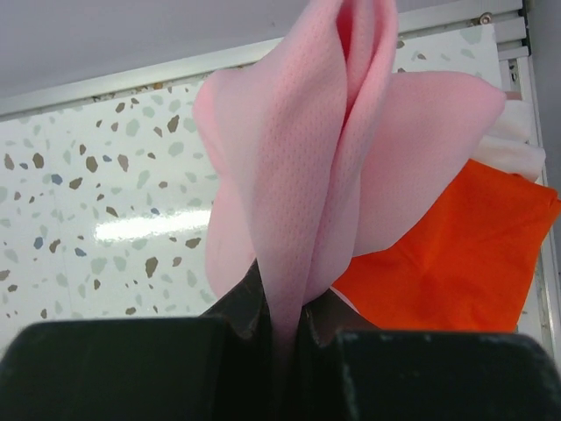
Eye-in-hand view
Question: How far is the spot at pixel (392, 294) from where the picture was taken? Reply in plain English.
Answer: 28.9 centimetres, roughly.

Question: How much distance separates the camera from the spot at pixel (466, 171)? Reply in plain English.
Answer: Close to 28.9 centimetres.

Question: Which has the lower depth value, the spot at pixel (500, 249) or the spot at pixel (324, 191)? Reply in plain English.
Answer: Should be the spot at pixel (324, 191).

